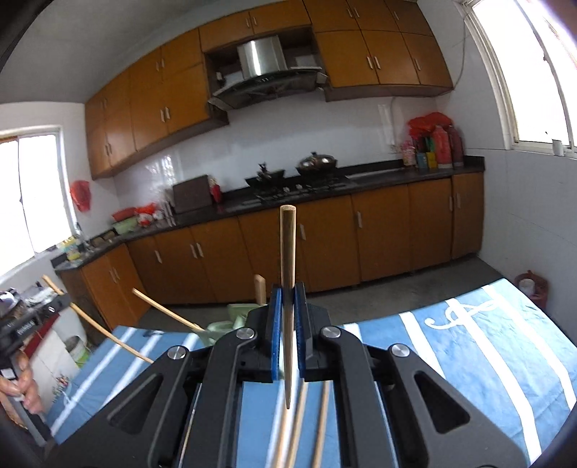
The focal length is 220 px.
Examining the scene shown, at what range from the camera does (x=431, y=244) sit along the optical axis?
1426 mm

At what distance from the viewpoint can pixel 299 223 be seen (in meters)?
1.460

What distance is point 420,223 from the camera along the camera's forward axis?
1.384 meters

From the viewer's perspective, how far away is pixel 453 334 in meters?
0.327

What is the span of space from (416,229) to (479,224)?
667 mm

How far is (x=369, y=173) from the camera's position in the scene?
1815mm

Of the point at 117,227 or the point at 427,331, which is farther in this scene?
the point at 117,227

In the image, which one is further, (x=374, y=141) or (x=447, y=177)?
(x=374, y=141)

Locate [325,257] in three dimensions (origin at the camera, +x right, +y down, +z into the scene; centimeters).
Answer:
(25.7, 16.3, 152.6)

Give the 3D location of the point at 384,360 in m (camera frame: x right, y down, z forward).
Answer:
(0.033, 0.044, 0.063)

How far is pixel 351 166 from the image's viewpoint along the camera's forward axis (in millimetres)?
1851

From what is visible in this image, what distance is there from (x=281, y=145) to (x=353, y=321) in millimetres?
1516

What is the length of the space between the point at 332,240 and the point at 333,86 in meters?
1.119

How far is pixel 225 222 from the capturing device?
1.497m

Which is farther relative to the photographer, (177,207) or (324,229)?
(177,207)

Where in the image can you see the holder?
(219, 327)

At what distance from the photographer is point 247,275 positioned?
1621mm

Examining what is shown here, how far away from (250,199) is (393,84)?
145.8 cm
